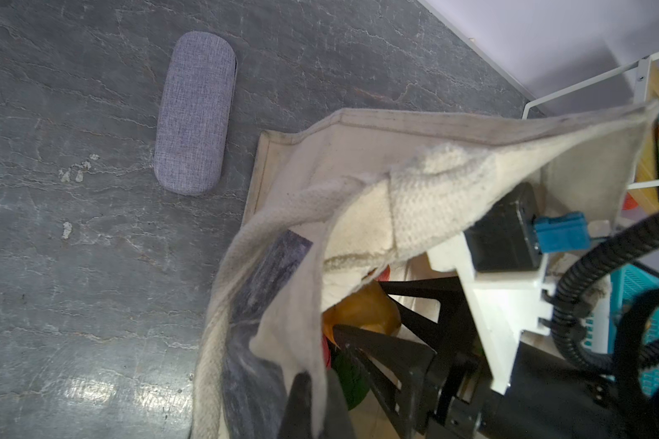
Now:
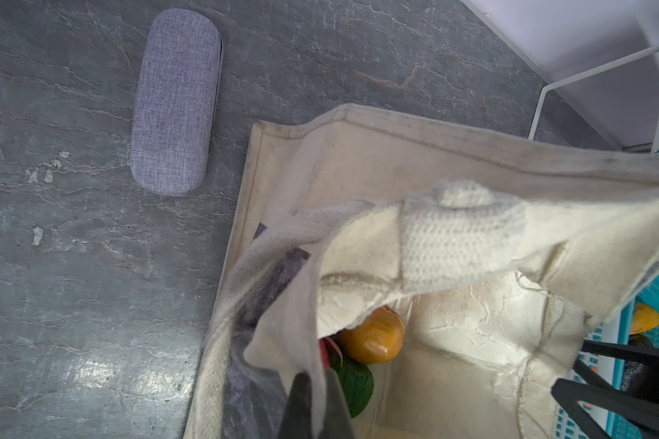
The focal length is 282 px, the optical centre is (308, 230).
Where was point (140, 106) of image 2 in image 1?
[164, 114]
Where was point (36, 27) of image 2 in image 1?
[75, 46]
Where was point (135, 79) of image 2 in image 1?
[158, 92]
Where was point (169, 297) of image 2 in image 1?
[184, 290]
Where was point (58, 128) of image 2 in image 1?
[89, 133]
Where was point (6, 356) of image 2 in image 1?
[33, 342]
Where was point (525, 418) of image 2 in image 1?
hidden
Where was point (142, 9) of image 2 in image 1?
[166, 32]
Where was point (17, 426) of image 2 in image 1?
[39, 410]
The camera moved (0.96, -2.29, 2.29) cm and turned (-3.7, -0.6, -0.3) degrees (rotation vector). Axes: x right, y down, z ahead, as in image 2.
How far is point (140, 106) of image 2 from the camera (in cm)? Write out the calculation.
Match in image 1: (164, 114)
Lens distortion: small, but non-square pixels can throw off triangulation
Depth by eye ~ 24.3 cm
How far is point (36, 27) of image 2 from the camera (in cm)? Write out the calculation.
Match in image 1: (75, 46)
Lens distortion: small, but non-square pixels can throw off triangulation
Depth by eye ~ 23.6 cm
